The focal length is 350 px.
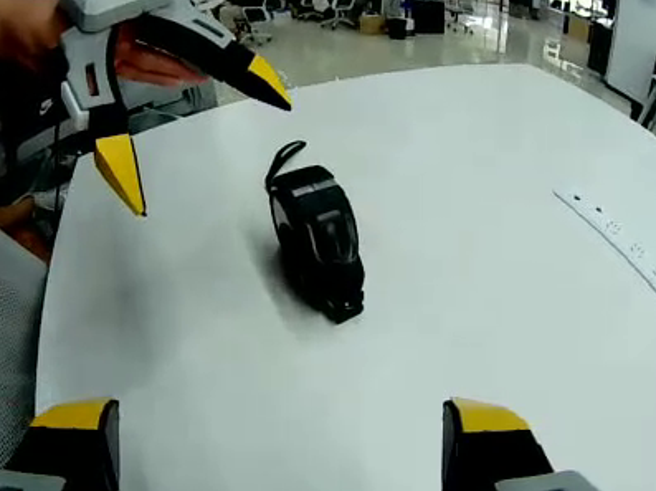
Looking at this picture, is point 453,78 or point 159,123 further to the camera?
point 159,123

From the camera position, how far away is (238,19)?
3762 millimetres

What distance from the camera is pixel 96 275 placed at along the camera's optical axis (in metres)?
0.288

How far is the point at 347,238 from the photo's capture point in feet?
0.759

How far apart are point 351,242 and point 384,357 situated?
8.3cm

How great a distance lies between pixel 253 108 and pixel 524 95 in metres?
0.558

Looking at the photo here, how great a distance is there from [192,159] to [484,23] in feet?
20.600

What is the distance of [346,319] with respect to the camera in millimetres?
253

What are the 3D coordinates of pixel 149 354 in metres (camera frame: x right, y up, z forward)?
(-0.131, -0.083, 0.230)

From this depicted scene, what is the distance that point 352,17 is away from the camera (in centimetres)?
451.2

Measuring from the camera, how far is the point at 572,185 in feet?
1.249

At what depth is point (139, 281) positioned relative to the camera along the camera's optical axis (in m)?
0.282

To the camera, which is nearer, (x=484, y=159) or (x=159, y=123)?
(x=484, y=159)

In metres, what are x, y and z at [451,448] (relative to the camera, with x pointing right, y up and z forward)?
(0.039, -0.059, 0.087)

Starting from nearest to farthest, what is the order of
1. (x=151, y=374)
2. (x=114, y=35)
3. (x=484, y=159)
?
(x=114, y=35)
(x=151, y=374)
(x=484, y=159)

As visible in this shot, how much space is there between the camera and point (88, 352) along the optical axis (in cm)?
22.5

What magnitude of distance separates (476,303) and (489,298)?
14 mm

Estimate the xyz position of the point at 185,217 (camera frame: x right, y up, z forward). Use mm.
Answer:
(-148, 30, 346)

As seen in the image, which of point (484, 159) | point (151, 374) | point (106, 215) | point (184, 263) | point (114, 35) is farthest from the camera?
point (484, 159)

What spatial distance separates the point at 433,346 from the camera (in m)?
0.237

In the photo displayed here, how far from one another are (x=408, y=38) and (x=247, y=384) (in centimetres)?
501.8

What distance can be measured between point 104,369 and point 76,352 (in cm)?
3.7

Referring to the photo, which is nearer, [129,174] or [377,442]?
[129,174]
